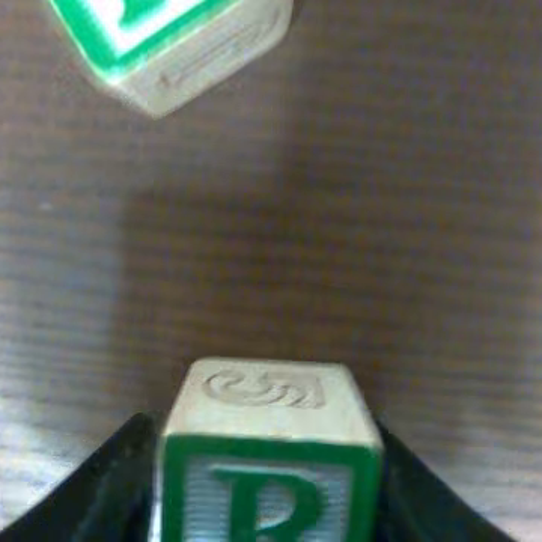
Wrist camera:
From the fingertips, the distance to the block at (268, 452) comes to 3.1 cm.
